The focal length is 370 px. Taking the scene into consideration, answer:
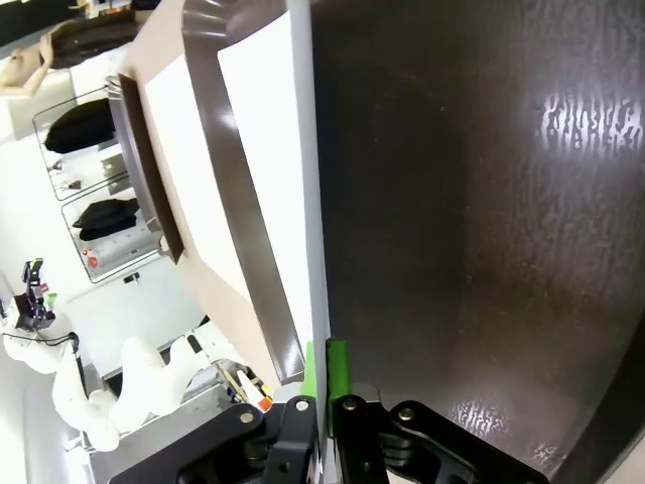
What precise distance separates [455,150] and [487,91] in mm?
26

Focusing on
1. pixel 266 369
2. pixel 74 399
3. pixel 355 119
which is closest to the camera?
pixel 355 119

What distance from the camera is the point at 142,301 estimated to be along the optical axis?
449.8cm

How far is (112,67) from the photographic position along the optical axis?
313.6 cm

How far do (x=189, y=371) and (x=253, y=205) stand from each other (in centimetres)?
83.8

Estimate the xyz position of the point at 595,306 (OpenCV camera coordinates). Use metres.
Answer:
(0.087, 0.017, 0.094)

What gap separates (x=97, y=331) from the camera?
4.20 meters

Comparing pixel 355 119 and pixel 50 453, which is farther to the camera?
pixel 50 453

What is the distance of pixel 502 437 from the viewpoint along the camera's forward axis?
0.497 feet

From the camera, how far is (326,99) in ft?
0.53

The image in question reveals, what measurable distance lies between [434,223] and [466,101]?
0.05 metres

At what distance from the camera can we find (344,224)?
0.634ft

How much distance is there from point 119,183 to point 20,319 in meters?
3.73

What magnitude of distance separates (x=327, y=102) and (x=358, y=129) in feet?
0.07

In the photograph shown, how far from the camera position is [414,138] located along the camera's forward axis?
131 mm

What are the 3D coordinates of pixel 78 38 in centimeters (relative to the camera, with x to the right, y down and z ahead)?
(-134.2, -116.3, 139.6)

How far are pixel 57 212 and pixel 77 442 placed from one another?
8.793 ft

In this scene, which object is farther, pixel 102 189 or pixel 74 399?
pixel 102 189

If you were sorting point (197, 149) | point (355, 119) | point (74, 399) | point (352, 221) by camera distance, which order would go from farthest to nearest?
point (74, 399)
point (197, 149)
point (352, 221)
point (355, 119)

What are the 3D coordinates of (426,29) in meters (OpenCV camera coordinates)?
(0.034, -0.075, 0.104)

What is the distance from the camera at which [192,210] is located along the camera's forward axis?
49.6cm

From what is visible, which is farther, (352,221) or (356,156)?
(352,221)

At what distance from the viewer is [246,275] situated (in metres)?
0.31
